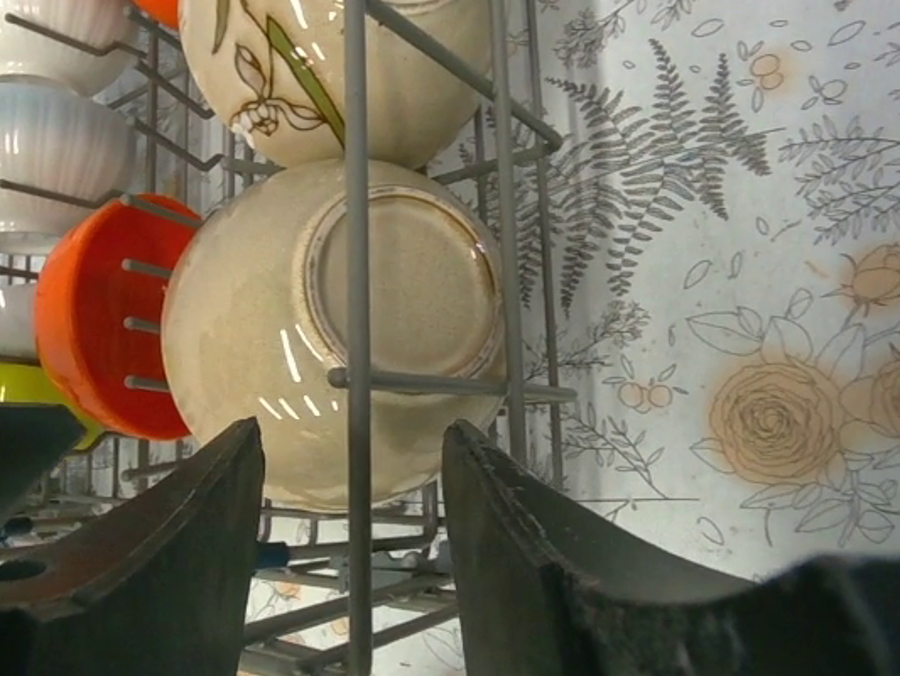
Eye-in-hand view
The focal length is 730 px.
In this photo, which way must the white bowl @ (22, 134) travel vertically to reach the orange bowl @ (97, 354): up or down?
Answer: down
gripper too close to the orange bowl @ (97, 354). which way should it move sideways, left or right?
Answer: right
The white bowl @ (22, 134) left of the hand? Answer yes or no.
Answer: yes
